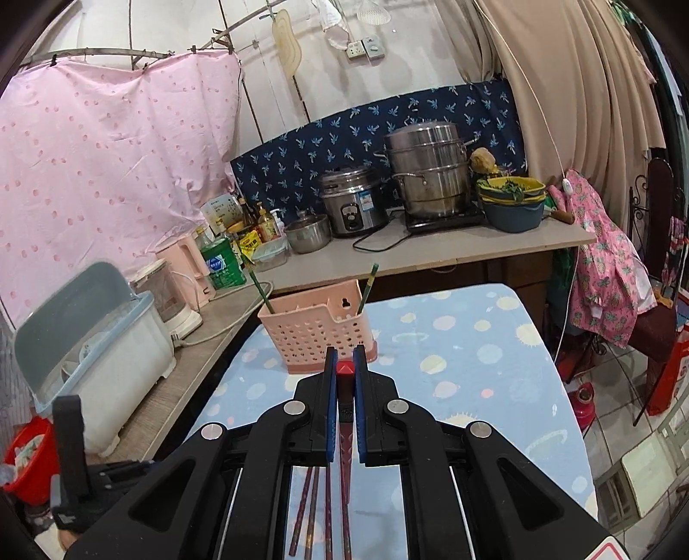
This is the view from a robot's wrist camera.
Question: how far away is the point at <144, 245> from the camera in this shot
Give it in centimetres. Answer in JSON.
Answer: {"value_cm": 75.3}

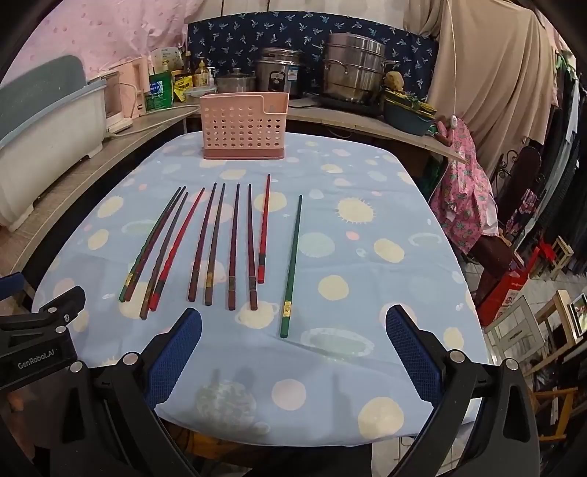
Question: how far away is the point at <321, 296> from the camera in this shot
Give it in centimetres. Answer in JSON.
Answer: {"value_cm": 24.9}

